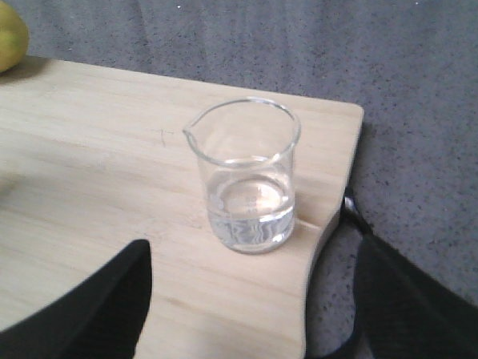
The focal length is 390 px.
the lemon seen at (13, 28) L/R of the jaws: left
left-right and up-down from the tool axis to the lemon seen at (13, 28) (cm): 19.6 to the left, 5.7 up
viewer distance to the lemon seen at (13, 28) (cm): 31.9
